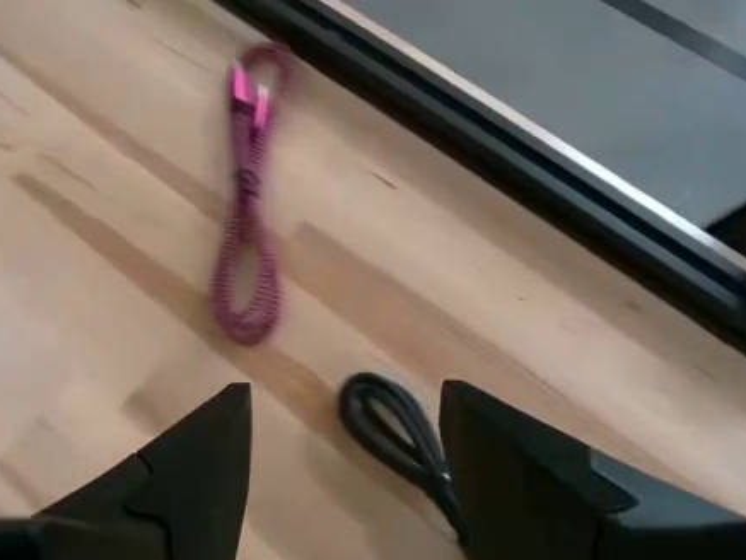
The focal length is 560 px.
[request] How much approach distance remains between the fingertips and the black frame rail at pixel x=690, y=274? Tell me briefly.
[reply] 12.9 centimeters forward.
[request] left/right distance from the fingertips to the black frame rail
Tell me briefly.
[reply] About 15.3 centimeters to the right, I think.
